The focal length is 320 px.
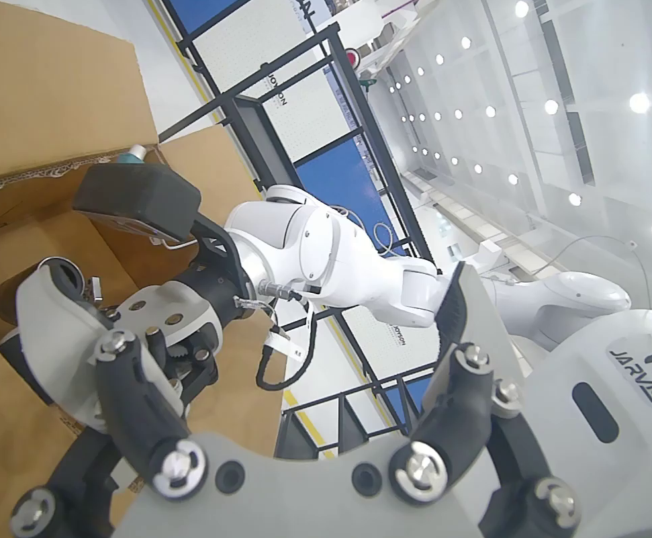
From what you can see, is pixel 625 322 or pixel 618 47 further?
pixel 618 47

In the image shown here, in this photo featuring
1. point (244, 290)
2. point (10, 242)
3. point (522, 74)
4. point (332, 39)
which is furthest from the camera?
point (522, 74)

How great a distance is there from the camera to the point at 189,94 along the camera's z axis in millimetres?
2379

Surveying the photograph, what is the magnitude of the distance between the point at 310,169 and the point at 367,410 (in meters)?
2.48

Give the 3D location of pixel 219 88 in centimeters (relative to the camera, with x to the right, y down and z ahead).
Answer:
(-94.4, -161.5, 269.9)

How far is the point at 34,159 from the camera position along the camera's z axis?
0.21 metres

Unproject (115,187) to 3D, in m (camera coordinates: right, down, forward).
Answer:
(-0.108, -0.042, 0.153)

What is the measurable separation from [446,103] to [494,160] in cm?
143.8

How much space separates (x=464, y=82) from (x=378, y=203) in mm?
4063

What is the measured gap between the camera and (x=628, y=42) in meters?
3.38

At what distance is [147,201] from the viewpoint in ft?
0.47

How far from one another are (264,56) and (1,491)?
3141 millimetres

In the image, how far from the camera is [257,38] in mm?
2535

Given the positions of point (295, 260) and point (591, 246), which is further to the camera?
point (591, 246)

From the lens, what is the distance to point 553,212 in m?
5.45

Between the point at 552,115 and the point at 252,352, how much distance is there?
5.86 m

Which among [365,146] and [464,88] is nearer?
[365,146]

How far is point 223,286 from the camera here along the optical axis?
0.784 feet

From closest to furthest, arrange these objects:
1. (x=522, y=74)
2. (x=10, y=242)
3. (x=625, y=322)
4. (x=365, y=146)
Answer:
(x=10, y=242) → (x=625, y=322) → (x=365, y=146) → (x=522, y=74)

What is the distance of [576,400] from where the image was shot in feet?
1.17

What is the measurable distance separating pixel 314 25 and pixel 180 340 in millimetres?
3149

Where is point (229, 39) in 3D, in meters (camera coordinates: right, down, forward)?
(-0.814, -1.959, 2.542)

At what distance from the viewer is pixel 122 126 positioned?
0.31 metres
